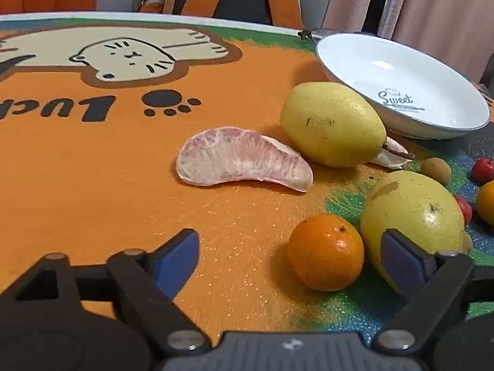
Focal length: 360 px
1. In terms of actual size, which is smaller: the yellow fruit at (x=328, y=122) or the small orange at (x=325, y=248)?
the small orange
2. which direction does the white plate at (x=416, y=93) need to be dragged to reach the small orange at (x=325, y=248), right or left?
left
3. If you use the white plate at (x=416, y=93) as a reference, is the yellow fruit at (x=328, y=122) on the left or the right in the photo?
left
